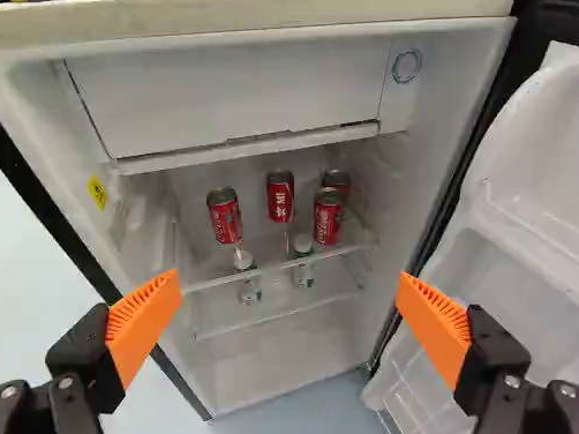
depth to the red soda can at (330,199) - 0.498 m
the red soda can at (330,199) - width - 0.053 m
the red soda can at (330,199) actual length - 0.114 m
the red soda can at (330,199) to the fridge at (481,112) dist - 0.255 m
